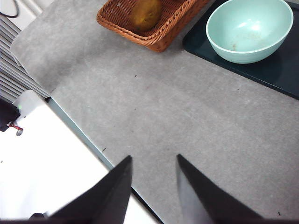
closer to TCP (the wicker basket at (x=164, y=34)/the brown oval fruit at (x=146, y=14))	the wicker basket
